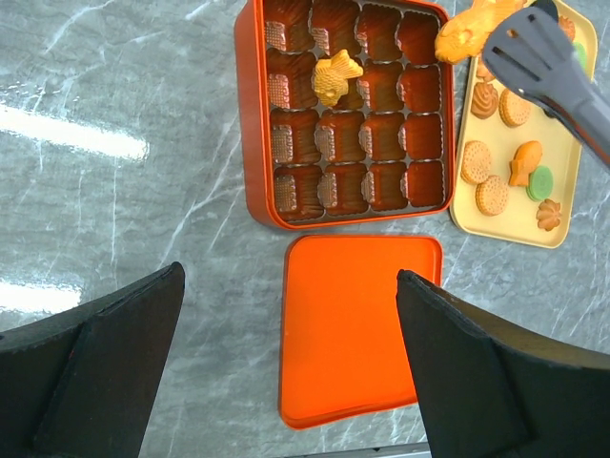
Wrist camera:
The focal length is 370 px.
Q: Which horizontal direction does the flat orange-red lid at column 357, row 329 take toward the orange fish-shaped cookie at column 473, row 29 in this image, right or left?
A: Right
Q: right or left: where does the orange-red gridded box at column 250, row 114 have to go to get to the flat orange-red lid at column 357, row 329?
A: Right
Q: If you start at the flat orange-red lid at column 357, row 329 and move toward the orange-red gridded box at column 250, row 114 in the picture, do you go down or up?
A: Up
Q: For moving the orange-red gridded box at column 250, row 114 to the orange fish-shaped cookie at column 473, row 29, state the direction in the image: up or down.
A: Up
